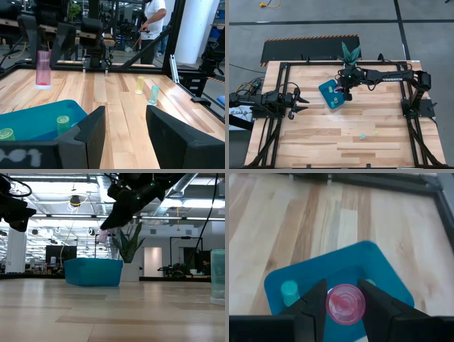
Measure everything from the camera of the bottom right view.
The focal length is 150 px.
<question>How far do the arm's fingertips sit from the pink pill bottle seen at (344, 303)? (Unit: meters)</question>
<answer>0.028 m.</answer>
